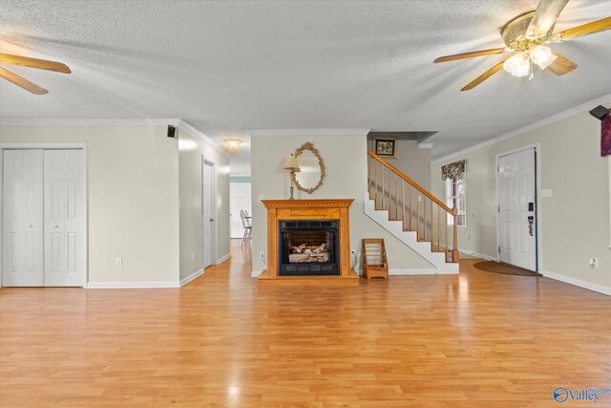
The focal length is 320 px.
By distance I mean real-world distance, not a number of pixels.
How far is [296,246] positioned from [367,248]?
119cm

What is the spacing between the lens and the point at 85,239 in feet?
14.9

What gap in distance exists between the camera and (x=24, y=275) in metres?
4.62

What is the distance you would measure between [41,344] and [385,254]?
4.30 metres

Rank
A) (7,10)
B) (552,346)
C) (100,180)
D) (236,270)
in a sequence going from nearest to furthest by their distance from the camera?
(7,10) → (552,346) → (100,180) → (236,270)

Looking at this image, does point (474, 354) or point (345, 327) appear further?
point (345, 327)

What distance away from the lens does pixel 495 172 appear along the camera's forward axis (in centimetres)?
629

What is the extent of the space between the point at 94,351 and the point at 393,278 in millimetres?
3915

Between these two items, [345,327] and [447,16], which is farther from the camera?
[345,327]

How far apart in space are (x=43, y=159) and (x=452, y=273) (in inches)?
253

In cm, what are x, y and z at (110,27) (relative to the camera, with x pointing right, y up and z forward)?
(-136, 123, 224)

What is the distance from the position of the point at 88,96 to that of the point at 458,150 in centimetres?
707

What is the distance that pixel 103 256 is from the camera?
15.0 ft

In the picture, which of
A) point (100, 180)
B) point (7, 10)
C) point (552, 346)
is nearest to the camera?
point (7, 10)

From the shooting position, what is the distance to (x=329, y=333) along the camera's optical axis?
2.81 m

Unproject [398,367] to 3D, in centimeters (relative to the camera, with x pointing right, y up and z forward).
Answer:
(64, -113, 223)

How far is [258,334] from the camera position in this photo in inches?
111

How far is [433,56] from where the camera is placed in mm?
2729

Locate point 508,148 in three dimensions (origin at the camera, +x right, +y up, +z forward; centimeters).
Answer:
(367, 100, 584)

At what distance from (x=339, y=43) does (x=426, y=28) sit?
0.63 metres

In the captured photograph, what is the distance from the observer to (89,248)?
454cm

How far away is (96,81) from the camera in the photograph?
10.5 ft

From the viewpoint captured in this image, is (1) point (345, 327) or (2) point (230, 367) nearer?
(2) point (230, 367)
